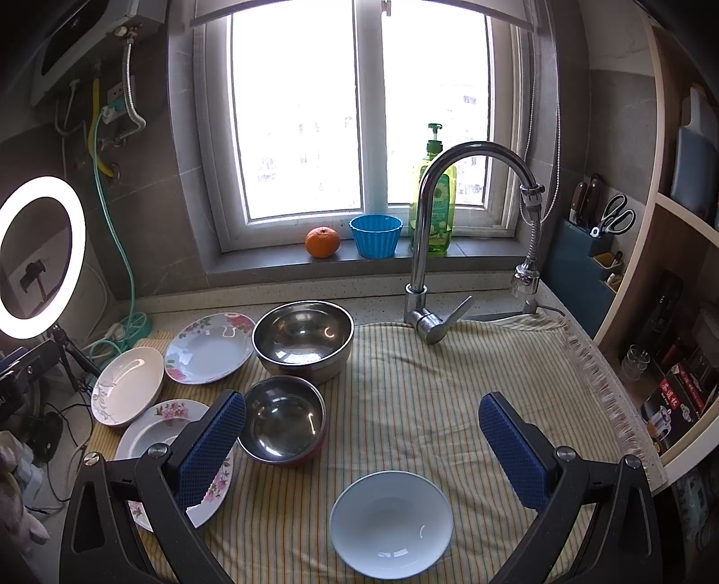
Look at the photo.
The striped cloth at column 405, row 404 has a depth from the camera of 14.2 inches.
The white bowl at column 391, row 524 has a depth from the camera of 8.1 inches.
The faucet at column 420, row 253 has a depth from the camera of 17.1 inches.
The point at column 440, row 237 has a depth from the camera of 23.8 inches.
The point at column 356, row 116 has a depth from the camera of 21.2 inches.
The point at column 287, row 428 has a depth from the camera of 12.2 inches.
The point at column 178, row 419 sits 12.3 inches from the camera.
